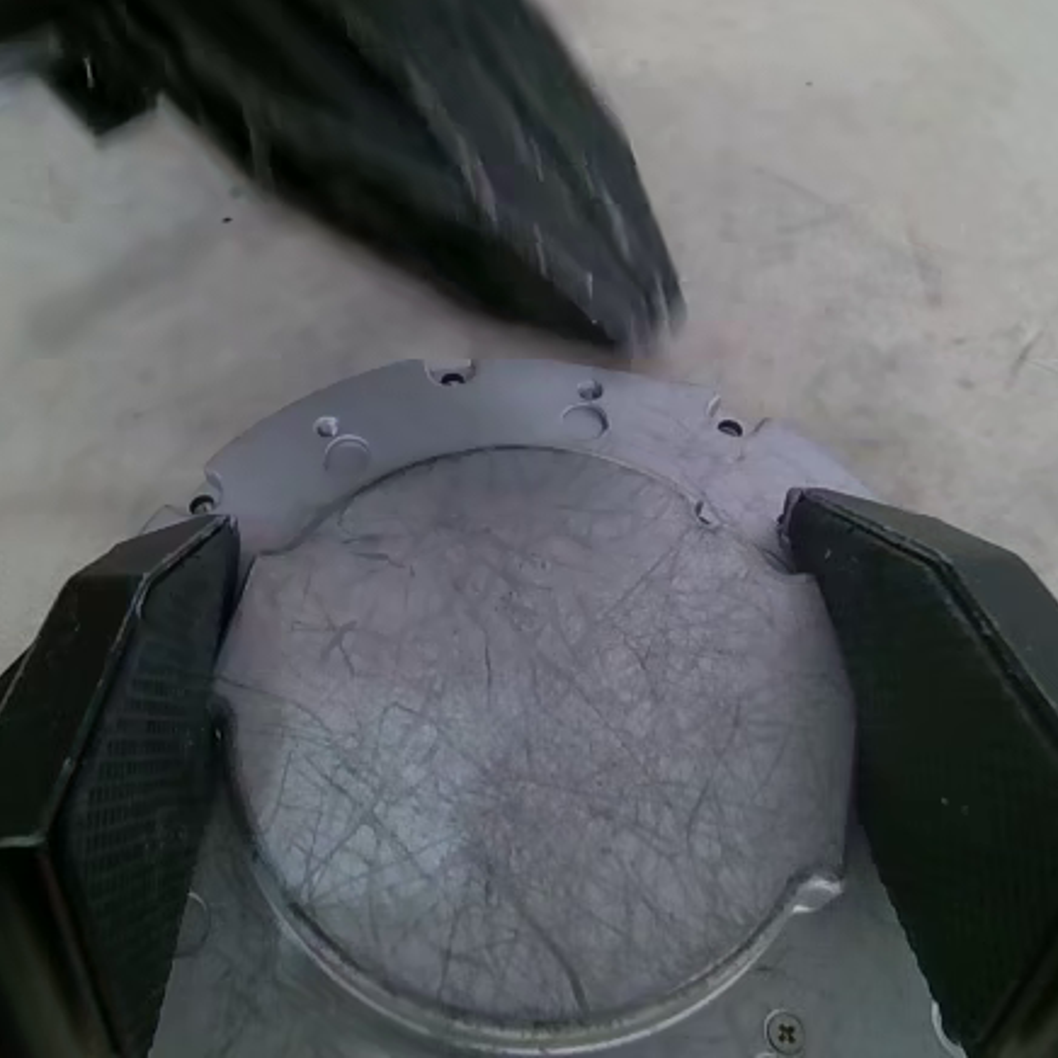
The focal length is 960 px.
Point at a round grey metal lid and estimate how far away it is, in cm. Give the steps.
Position in the image: (537, 687)
Edges: (229, 704), (848, 704)
Apparent size = 848 - 229 = 619 px
Physical size ~ 5.7 cm
Depth = focal length * physical size / apparent size = 960 * 5.7 / 619 = 8.8 cm
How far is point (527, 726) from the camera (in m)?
0.087
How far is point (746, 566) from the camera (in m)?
0.096
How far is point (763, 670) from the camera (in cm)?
8.9
